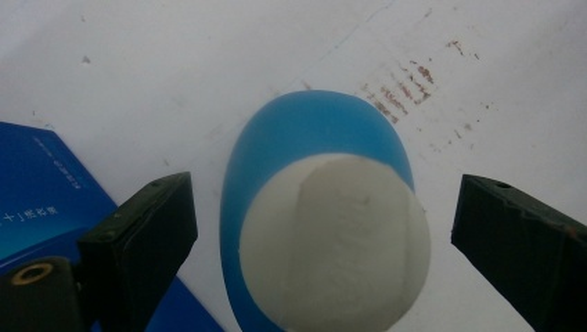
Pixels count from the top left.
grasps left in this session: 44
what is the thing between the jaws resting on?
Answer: It's on a white surface with some brownish scuff marks.
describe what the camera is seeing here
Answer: A rounded blue object with a round white top, probably a capped bottle, sits between two black gripper jaws on a scuffed white surface, with a blue printed item at the left.
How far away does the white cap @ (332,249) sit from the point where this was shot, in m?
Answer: Approximately 0.042 m
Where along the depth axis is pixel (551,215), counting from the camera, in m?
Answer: Approximately 0.068 m
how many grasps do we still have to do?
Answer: 44 grasps
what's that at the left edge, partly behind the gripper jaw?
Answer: It's a flat-sided blue item with small light printing on it, maybe a box or packet.
